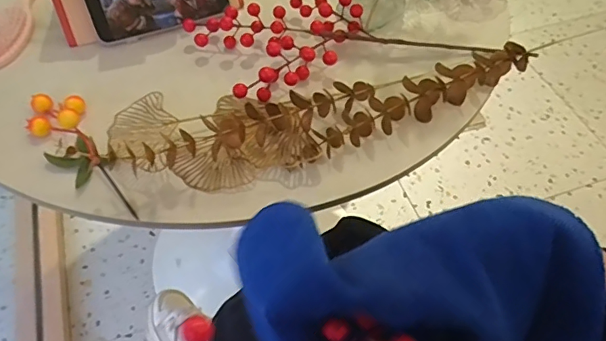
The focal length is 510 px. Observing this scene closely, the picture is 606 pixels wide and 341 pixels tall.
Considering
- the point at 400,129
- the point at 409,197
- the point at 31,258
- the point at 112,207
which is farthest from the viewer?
the point at 409,197

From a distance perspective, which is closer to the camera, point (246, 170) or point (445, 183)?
point (246, 170)

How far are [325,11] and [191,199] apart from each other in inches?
9.67

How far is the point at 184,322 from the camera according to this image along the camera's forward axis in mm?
799

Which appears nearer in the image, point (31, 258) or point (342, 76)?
point (342, 76)

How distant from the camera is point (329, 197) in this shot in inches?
17.08

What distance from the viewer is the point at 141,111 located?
479mm

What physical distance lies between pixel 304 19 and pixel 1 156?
33.6 cm

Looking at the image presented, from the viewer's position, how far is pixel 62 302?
3.527ft

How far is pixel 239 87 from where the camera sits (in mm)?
476

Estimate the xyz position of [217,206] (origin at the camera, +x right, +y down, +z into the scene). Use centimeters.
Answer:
(-7.3, 3.1, 43.1)

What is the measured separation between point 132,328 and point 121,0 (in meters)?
0.767

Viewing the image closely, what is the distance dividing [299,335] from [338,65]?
32.9cm

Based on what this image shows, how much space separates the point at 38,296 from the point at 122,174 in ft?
2.539

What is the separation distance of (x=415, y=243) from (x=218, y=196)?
20.3 cm

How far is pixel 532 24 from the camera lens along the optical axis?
1.724m

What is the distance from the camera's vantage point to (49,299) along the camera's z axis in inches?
41.92

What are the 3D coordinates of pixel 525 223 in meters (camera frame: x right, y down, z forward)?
(0.131, 0.031, 0.299)

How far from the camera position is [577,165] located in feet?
4.376

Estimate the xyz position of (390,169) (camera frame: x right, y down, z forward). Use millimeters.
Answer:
(77, -1, 448)

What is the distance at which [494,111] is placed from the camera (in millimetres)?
1426

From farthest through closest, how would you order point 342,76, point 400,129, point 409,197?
point 409,197
point 342,76
point 400,129

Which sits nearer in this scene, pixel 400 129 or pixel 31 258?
pixel 400 129
